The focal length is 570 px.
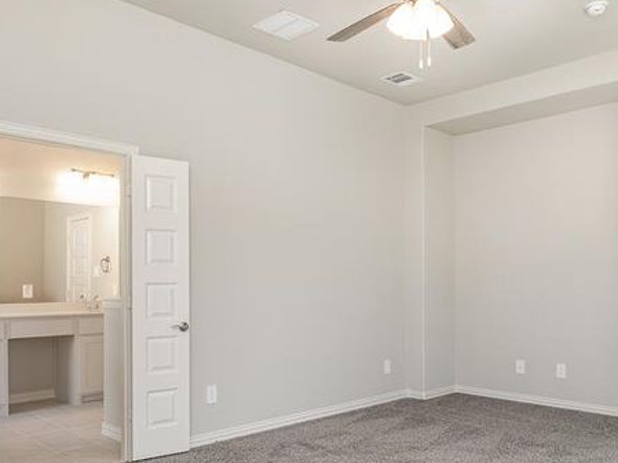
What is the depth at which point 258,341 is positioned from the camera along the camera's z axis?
4739 mm

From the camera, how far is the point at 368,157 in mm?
5921

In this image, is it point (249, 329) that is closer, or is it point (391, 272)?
point (249, 329)

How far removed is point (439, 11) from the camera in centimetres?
300

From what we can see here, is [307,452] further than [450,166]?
No

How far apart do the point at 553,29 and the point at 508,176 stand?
1952 millimetres

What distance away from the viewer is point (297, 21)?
4379 mm

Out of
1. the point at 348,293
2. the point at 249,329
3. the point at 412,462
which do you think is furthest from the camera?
the point at 348,293

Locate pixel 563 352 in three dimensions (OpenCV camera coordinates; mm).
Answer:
(2539, 1216, 5593)

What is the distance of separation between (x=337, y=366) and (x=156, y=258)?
7.16 feet

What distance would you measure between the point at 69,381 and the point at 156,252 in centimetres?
288

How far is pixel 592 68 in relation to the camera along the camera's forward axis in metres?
5.03

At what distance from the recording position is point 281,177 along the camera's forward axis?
5.08 metres

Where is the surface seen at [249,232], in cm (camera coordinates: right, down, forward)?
(-49, 3, 478)

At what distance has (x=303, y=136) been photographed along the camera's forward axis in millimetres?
5316

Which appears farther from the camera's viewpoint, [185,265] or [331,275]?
[331,275]

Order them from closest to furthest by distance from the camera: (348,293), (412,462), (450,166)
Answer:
(412,462) < (348,293) < (450,166)

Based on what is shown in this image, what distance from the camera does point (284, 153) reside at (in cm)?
513

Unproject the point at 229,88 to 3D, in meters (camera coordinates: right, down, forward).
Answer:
(-0.64, -1.13, 4.77)

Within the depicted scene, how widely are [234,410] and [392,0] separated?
323 cm

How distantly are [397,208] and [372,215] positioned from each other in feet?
1.35

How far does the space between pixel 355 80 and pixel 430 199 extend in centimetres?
153

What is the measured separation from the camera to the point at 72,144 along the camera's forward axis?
382 cm
